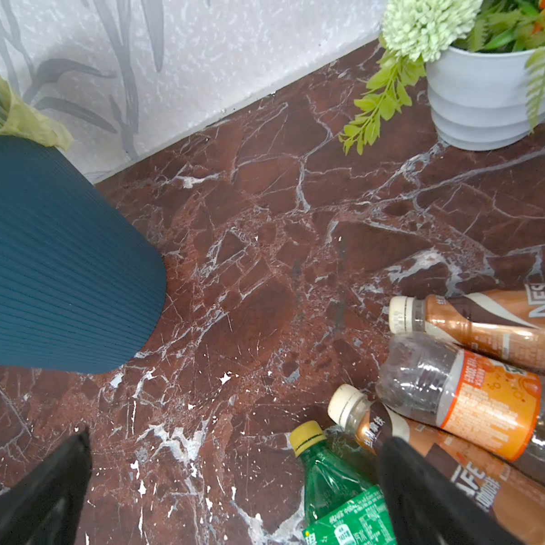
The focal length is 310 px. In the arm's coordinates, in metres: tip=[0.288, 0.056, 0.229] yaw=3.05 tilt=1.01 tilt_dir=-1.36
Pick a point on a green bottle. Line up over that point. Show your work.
Green bottle: at (334, 486)
Where the gripper would land: (337, 446)
Offset right in the picture ≈ -0.003 m
Offset up in the picture ≈ -0.025 m
Picture right, in the arm's axes = (cos(yaw), sin(yaw)) = (cos(3.05), sin(3.05)) = (-0.996, 0.091)
Picture up, in the arm's axes = (-sin(yaw), cos(yaw)) = (-0.091, -0.996)
Move = offset right * picture right + offset up * picture up = -0.003 * (-0.996, 0.091) + (-0.025) * (-0.091, -0.996) = (0.005, 0.025) m
Target = tip + move = (0.288, 0.056) + (0.005, 0.025) = (0.293, 0.081) m
Distance to move = sqrt(0.005^2 + 0.025^2) = 0.025 m
Lined up before the move (within 0.02 m)? 0.025 >= 0.02, so no
